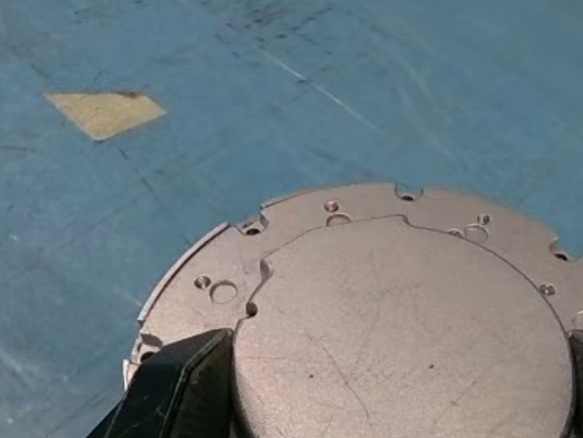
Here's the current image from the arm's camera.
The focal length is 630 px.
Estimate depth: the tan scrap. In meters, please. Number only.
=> 0.183
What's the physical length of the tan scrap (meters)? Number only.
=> 0.027
